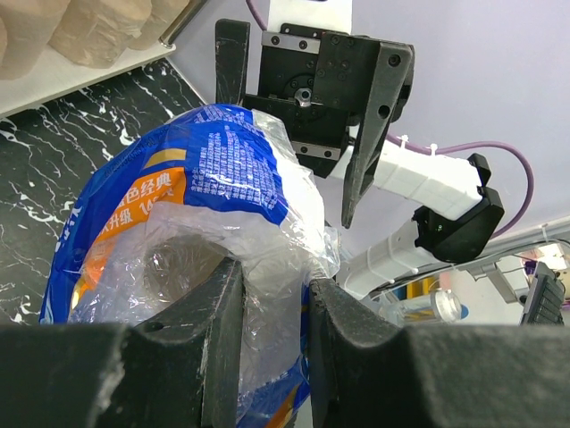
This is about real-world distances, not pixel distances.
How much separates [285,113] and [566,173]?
2.304ft

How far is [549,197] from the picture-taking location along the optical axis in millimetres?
737

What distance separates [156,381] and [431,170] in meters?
0.408

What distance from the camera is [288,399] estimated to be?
118mm

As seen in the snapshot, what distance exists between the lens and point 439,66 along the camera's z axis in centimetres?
63.9

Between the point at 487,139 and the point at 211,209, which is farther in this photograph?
the point at 487,139

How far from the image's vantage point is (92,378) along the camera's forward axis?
0.031 metres

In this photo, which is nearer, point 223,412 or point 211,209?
point 223,412

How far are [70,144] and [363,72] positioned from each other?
44.0 centimetres

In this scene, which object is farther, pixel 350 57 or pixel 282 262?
pixel 350 57

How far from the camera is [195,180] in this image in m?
0.107

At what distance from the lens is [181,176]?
0.107 m

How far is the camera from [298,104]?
27.8 cm

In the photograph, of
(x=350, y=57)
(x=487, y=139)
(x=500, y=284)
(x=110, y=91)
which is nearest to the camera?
(x=350, y=57)

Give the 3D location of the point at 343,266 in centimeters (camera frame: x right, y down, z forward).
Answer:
(10.8, 9.8, 65.2)

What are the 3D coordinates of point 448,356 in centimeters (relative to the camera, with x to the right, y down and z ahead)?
(1.5, 1.3, 3.2)

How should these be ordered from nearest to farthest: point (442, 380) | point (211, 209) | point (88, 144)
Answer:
point (442, 380), point (211, 209), point (88, 144)

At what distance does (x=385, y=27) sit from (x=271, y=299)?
25.57 inches

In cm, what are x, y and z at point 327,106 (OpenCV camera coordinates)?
(3.2, -8.1, 26.4)

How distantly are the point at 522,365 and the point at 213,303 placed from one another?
0.234 ft

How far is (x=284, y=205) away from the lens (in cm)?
11.3

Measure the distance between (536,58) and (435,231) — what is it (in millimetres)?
377

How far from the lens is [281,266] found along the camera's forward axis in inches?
4.41
